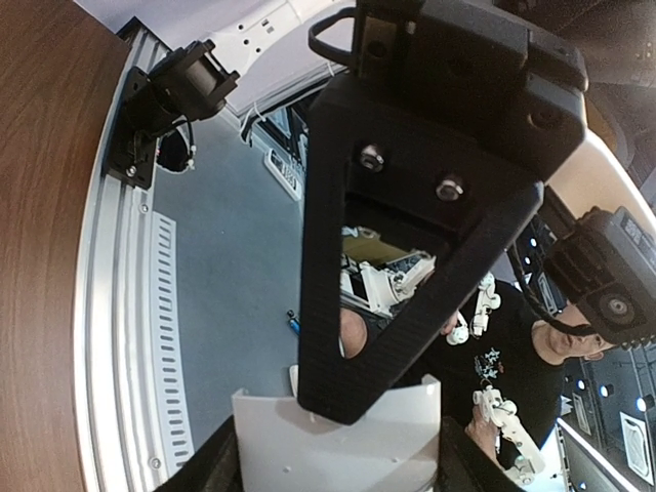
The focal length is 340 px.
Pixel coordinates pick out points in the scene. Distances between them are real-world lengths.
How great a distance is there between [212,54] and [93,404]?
35.6cm

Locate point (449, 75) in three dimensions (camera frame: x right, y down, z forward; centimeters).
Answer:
(2.7, -4.3, 7.2)

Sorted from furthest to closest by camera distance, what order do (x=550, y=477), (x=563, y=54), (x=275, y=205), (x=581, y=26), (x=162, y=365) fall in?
1. (x=550, y=477)
2. (x=275, y=205)
3. (x=162, y=365)
4. (x=581, y=26)
5. (x=563, y=54)

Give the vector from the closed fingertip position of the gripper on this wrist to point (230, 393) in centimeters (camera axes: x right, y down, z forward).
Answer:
(-13.2, 11.4, 29.4)

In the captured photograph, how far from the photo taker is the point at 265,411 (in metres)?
0.078

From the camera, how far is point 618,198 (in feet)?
0.288

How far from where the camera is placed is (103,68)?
1.108 ft

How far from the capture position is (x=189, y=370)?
0.343 m

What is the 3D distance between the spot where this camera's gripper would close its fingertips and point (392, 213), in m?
0.067

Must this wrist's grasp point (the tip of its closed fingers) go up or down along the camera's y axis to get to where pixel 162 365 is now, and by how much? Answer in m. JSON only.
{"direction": "down", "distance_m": 0.059}

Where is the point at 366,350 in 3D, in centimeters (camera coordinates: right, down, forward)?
(0.7, 2.2, 7.8)

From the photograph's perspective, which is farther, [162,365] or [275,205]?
[275,205]

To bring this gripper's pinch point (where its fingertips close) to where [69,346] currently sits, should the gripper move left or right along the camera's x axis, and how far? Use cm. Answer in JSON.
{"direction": "left", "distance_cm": 22.7}

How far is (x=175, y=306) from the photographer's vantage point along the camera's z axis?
0.359 meters

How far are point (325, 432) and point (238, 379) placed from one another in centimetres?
37.2

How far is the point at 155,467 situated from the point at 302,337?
0.292 m

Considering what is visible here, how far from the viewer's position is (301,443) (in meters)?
0.077

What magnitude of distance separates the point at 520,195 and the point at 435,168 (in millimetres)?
23

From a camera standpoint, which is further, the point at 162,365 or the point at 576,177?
the point at 162,365

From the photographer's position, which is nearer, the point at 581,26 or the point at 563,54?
the point at 563,54

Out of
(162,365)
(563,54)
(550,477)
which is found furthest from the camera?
(550,477)

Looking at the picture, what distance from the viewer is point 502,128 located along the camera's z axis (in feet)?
0.243

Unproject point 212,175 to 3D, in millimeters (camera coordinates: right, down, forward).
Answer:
(-197, -129, 516)

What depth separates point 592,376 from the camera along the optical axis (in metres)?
3.196

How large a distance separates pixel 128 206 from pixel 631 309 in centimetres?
42.5

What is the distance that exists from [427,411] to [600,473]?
14.390ft

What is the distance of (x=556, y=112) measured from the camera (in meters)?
0.063
